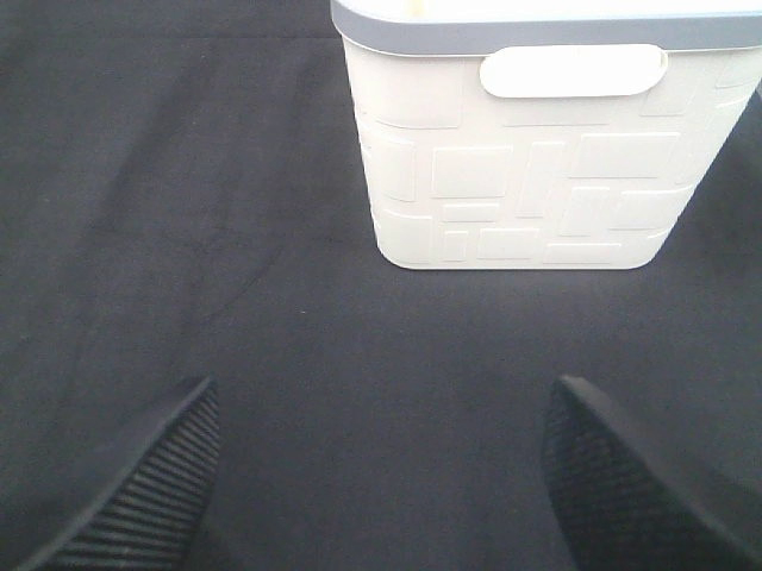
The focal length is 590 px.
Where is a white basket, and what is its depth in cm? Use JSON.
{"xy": [524, 179], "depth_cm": 38.9}
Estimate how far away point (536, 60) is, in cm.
31.8
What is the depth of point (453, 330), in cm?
44.5
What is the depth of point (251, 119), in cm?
62.9
